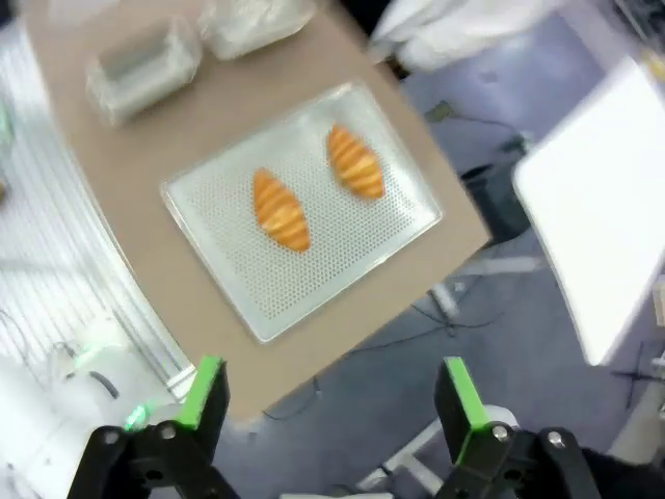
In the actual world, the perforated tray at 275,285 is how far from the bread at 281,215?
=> 11.5cm
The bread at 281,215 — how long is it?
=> 12.8cm
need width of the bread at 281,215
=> 7.0cm
